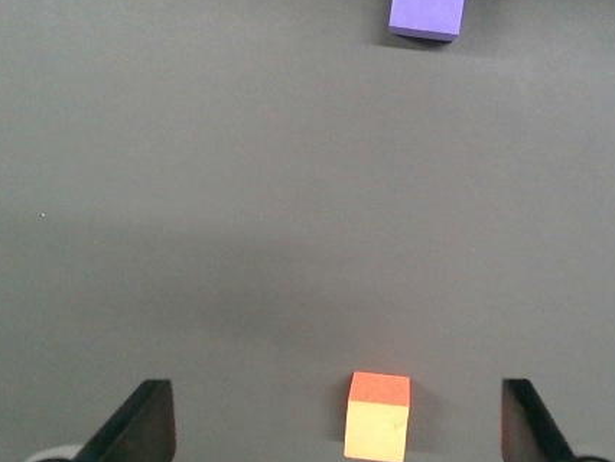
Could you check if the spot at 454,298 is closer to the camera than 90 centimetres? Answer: yes
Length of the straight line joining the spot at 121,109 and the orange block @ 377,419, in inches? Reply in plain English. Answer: The real-world distance between the spot at 121,109 and the orange block @ 377,419 is approximately 16.2 inches.
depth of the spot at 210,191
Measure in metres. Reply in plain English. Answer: The camera sees the spot at 210,191 at a depth of 0.599 metres.
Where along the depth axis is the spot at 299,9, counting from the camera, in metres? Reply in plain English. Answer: Along the camera's viewing axis, the spot at 299,9 is 0.542 metres out.
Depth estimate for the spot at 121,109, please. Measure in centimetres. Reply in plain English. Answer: The spot at 121,109 has a depth from the camera of 59.7 centimetres.
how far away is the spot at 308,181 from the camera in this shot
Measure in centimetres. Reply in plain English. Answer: The spot at 308,181 lies at roughly 57.8 centimetres from the camera.
